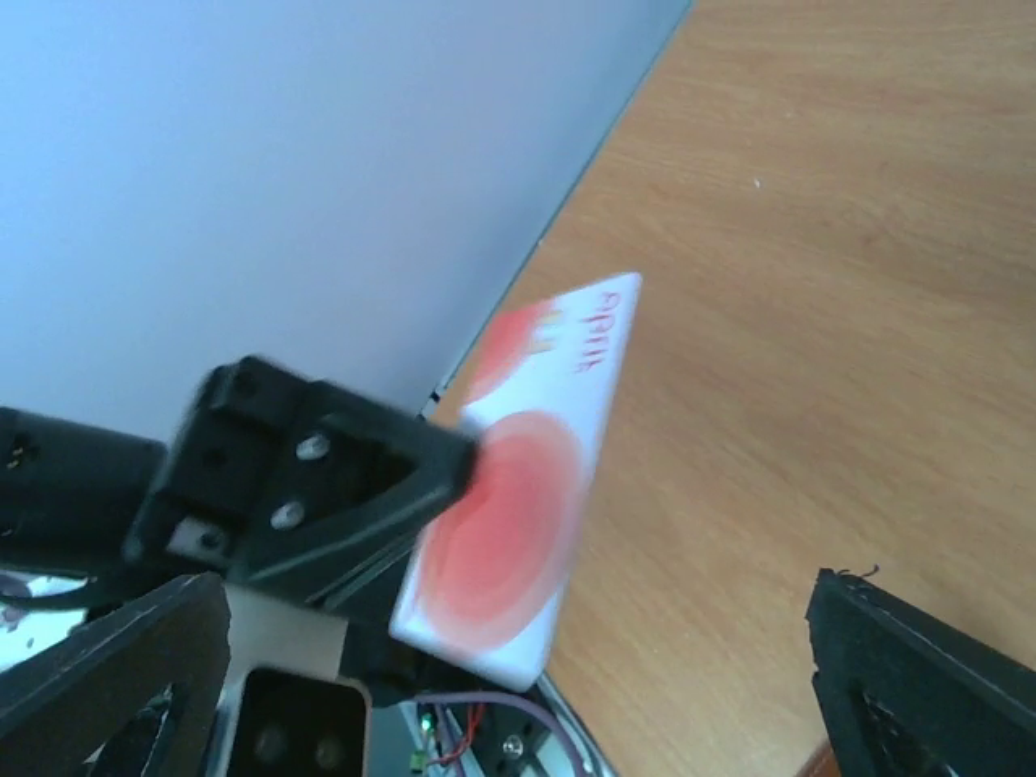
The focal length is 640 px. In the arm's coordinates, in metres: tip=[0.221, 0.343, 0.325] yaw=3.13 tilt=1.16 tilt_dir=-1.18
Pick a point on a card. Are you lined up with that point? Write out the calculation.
Card: at (491, 565)
Spot straight below the gripper: (971, 724)
Gap right in the picture ≈ -0.029 m
Gap up in the picture ≈ 0.017 m
Picture right, in the arm's axes = (cos(yaw), sin(yaw)) = (cos(3.13), sin(3.13)) = (-1.000, 0.012)
Picture up, in the arm's axes = (-sin(yaw), cos(yaw)) = (-0.012, -1.000)
Move = gap right · picture right + gap up · picture up = -0.029 · (-1.000, 0.012) + 0.017 · (-0.012, -1.000) = (0.029, -0.017) m
Goal = tip + move = (0.221, 0.343) + (0.029, -0.017) = (0.250, 0.326) m
Length of the move = √(0.029² + (-0.017)²) = 0.034 m
Lined up (within 0.02 m)? 0.034 ≥ 0.02, so no
